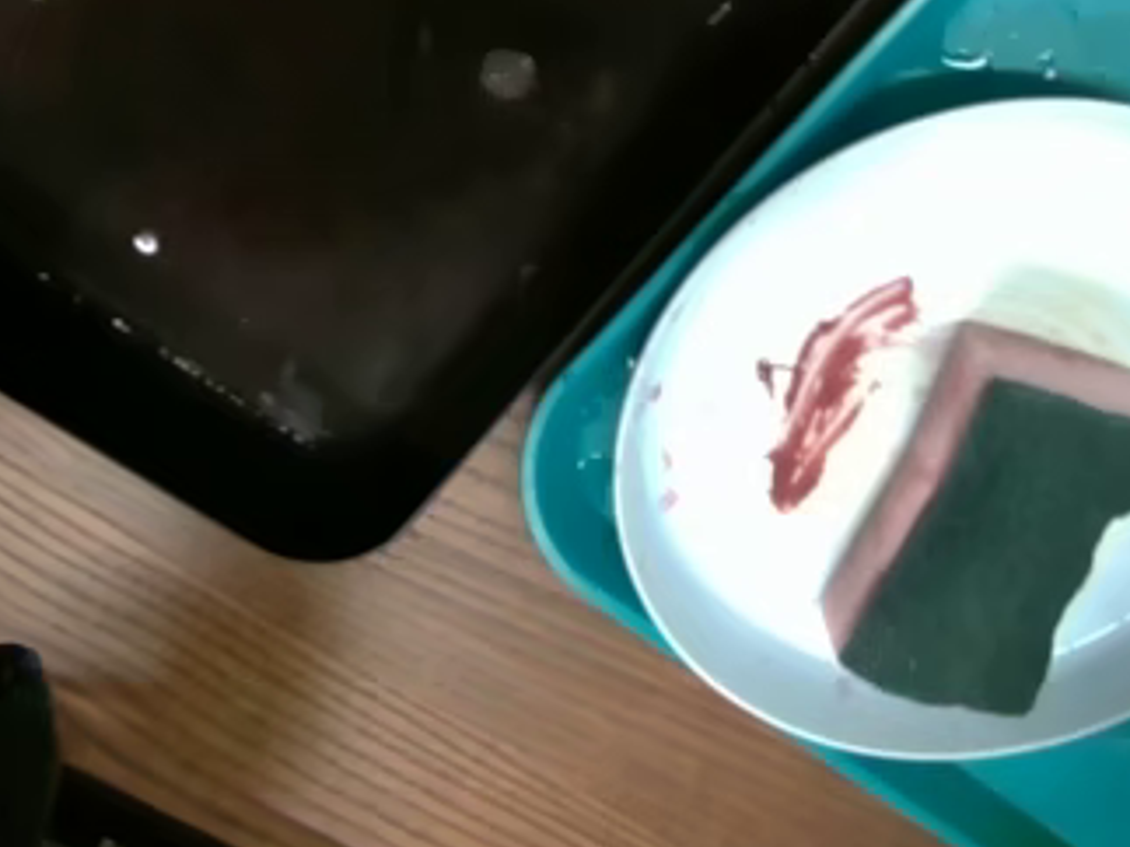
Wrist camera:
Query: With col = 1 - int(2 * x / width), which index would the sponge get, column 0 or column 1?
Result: column 0
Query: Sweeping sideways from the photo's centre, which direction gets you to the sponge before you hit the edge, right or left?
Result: right
